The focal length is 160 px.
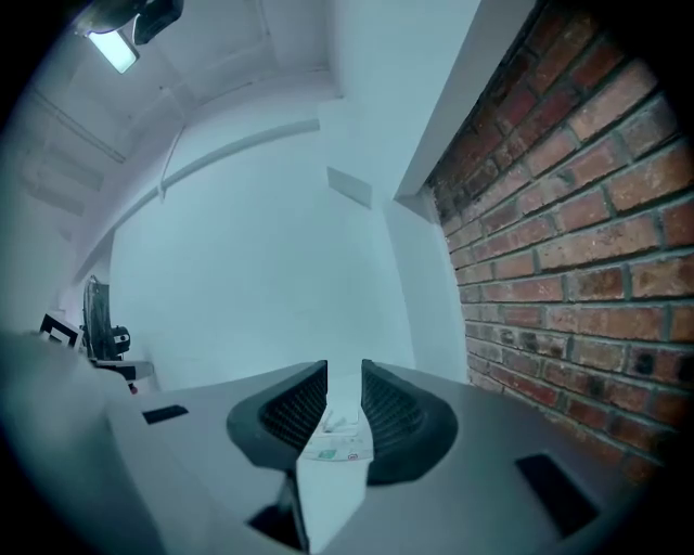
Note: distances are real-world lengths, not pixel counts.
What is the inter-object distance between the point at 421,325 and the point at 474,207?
391mm

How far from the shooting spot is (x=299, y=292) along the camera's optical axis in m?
0.672

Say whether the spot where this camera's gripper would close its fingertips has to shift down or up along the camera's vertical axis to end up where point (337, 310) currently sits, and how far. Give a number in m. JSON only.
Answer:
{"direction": "down", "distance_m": 0.070}

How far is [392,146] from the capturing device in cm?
43.0

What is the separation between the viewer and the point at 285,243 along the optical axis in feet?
2.284

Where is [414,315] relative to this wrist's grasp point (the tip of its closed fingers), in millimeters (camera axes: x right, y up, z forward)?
(232, -64, 406)

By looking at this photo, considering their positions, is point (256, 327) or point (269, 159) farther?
point (269, 159)

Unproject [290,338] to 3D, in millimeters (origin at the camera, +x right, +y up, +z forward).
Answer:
(-237, -244, 648)

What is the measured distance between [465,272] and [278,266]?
0.713 meters

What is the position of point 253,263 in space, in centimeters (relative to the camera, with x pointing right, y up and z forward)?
(-42.3, 7.6, 68.4)

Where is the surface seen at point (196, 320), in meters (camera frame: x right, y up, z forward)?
(-0.759, -0.201, 0.648)

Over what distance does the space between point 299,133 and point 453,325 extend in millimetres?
1270

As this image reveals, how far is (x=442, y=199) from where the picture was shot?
0.477m

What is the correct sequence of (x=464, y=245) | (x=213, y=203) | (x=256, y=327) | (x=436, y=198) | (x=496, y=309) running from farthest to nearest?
(x=213, y=203) → (x=256, y=327) → (x=436, y=198) → (x=464, y=245) → (x=496, y=309)

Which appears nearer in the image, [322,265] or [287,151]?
[322,265]

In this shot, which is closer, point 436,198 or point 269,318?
point 436,198

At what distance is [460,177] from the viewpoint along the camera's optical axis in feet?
1.208

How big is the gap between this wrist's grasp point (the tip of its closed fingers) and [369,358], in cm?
60.4

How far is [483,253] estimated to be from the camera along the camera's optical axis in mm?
362

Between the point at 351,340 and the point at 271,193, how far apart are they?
0.798 m

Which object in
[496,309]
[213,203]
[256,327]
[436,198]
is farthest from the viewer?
[213,203]

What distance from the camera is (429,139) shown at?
29.2 centimetres

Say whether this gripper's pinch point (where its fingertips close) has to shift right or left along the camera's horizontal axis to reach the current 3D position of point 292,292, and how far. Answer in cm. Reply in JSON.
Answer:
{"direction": "left", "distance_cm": 22.2}

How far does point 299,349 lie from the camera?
2.109 ft

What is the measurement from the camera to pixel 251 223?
706 millimetres

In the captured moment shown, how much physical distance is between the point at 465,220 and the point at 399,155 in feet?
0.899

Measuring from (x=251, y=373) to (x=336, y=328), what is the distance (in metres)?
0.453
